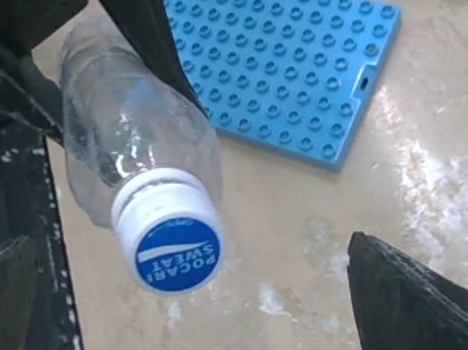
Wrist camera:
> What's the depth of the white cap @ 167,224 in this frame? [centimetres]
17 centimetres
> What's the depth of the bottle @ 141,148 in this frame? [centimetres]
20 centimetres
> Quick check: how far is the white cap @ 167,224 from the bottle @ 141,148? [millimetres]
40 millimetres
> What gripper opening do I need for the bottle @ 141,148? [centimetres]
5 centimetres
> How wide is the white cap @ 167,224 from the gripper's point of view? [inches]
1 inch
